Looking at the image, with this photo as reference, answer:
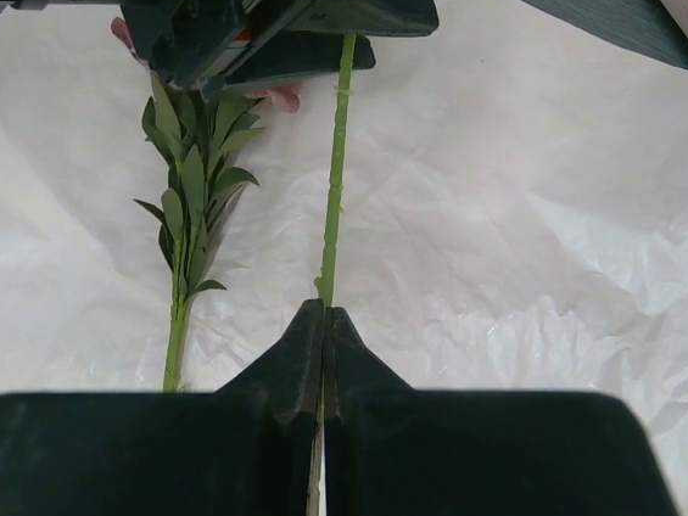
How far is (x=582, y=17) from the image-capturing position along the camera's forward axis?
28.4 cm

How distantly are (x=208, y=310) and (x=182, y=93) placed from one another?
119 mm

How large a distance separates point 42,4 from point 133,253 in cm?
16.2

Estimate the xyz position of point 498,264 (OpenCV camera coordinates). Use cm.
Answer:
(8.8, 0.4, 27.3)

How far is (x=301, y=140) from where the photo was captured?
275mm

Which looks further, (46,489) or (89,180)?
(89,180)

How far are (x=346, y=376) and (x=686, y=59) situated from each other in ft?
1.019

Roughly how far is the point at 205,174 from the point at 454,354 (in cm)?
16.8

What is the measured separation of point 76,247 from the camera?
0.266 m

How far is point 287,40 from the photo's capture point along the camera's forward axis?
0.619ft

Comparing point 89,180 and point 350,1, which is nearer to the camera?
point 350,1

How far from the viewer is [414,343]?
0.269 meters

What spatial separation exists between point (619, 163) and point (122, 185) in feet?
0.928

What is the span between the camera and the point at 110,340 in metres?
0.264

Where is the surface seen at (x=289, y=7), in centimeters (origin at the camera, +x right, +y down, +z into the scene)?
(-1.5, -7.0, 13.4)

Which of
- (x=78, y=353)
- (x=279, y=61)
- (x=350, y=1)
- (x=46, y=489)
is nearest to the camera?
(x=46, y=489)

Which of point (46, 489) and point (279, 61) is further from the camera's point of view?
point (279, 61)

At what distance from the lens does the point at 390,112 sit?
278 mm

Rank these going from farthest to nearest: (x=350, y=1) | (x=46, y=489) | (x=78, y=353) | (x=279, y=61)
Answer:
1. (x=78, y=353)
2. (x=279, y=61)
3. (x=350, y=1)
4. (x=46, y=489)

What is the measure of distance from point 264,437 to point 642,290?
0.920 ft

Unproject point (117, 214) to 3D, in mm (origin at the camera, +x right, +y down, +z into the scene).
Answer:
(-129, -25, 268)

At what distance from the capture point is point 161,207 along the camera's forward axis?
269 mm

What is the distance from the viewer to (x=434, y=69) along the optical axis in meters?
0.280
